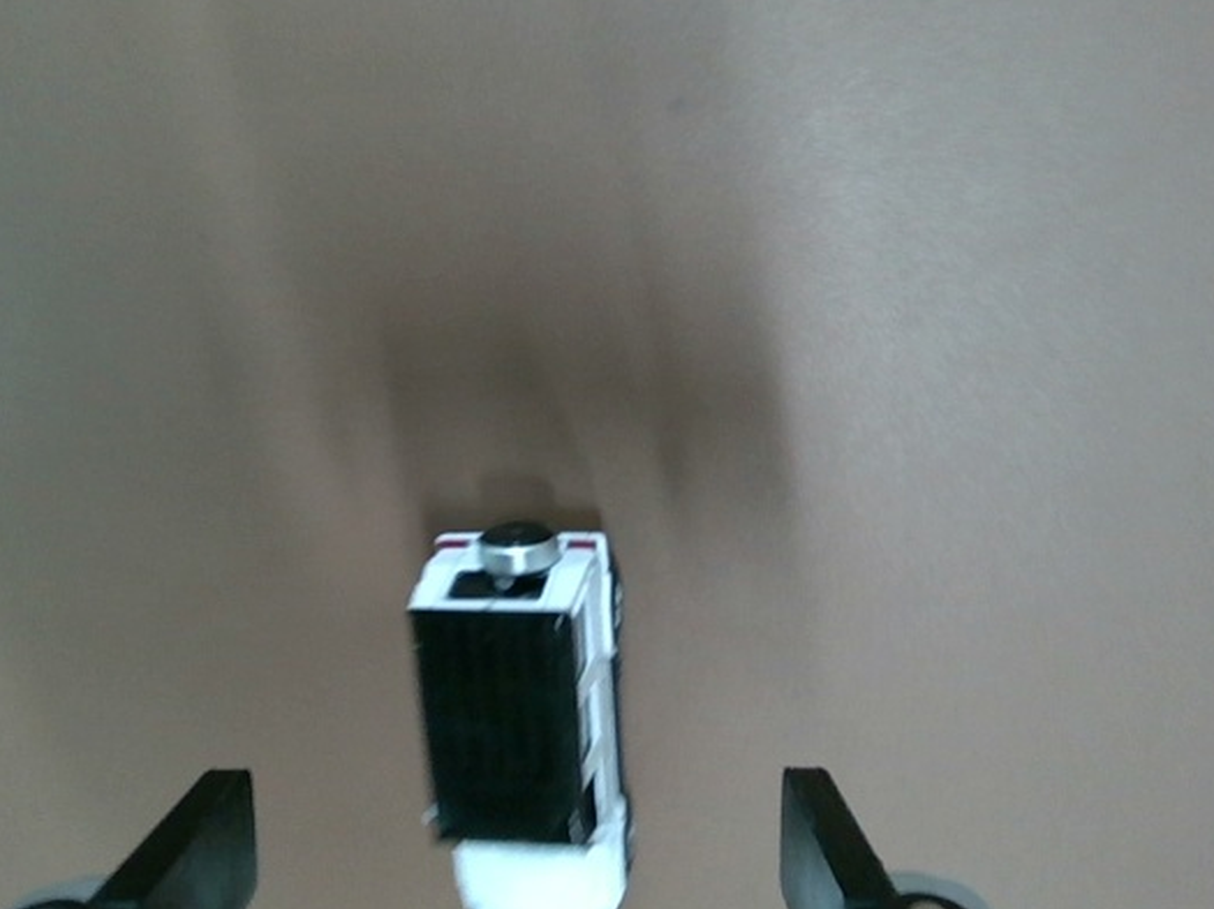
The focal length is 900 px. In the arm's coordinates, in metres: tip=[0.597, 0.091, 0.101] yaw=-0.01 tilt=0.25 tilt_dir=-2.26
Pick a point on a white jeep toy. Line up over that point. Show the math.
White jeep toy: pixel (514, 604)
Going straight down, the gripper lands at: (574, 626)
Error right in the picture ≈ -0.015 m
Error up in the picture ≈ 0.005 m
Picture right, in the arm's axes = (cos(yaw), sin(yaw)) = (cos(-0.01), sin(-0.01)) = (1.000, -0.010)
Picture up, in the arm's axes = (-sin(yaw), cos(yaw)) = (0.010, 1.000)
Move = error right × picture right + error up × picture up = -0.015 × (1.000, -0.010) + 0.005 × (0.010, 1.000) = (-0.015, 0.005) m
Goal = tip + move = (0.597, 0.091) + (-0.015, 0.005) = (0.582, 0.096) m
Distance to move = √((-0.015)² + 0.005²) = 0.016 m
Lined up before the move (within 0.02 m)? 0.016 < 0.02, so yes
